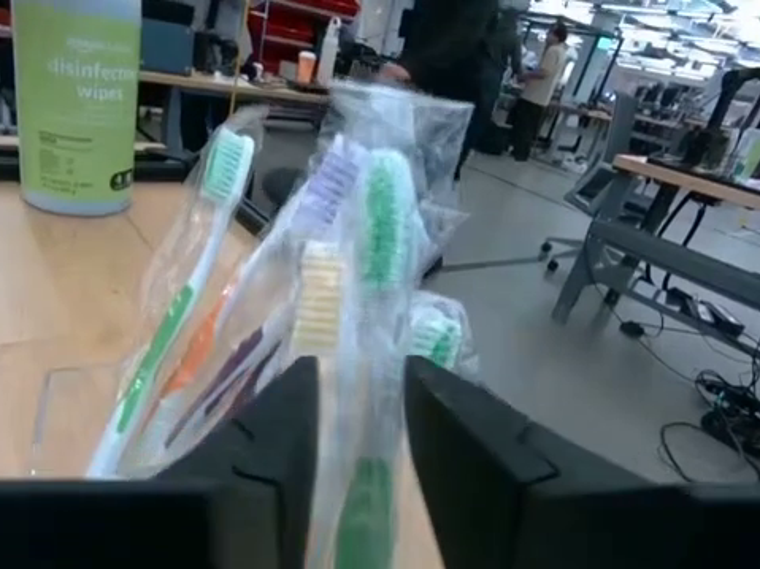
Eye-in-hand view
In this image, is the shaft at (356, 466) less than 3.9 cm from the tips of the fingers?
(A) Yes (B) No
(A)

